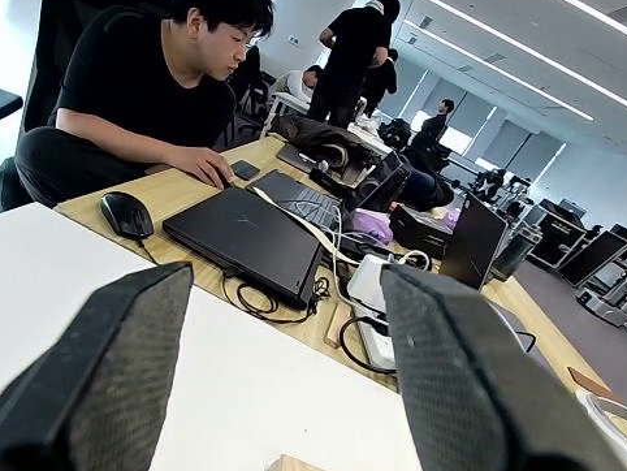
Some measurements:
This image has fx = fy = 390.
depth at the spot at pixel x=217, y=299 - 0.508 m.
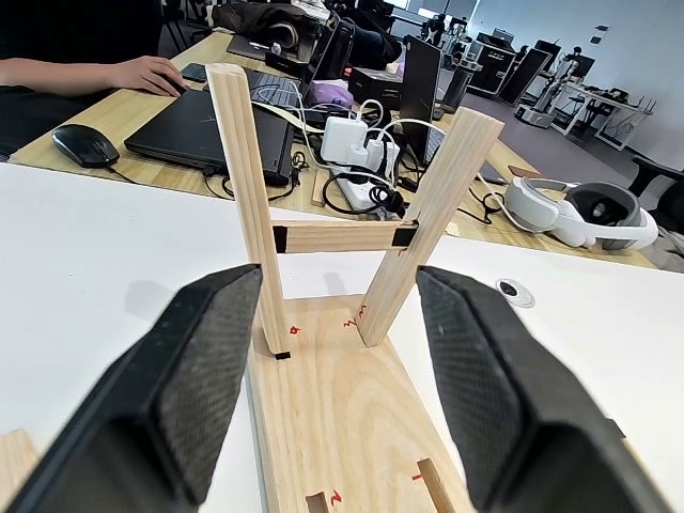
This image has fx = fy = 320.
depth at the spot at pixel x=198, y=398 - 0.062 m.
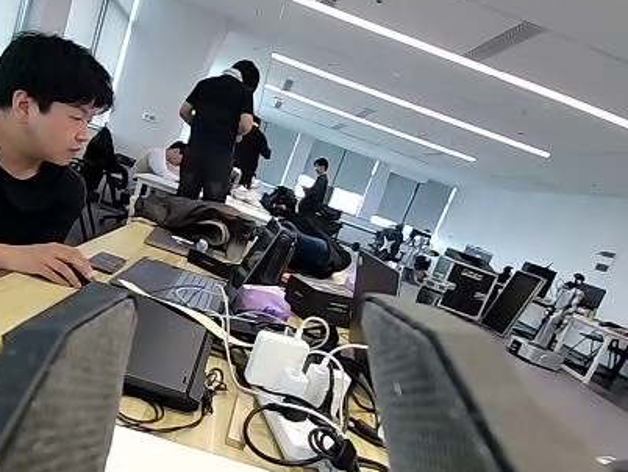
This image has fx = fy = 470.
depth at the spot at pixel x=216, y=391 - 0.651 m.
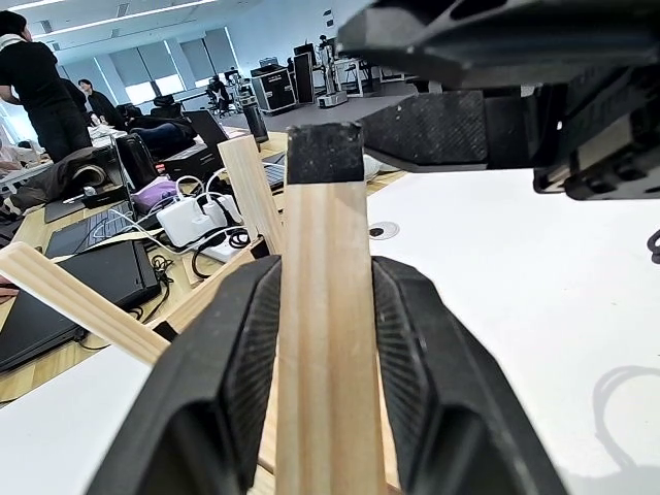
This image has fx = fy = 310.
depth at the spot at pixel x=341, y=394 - 0.087 m.
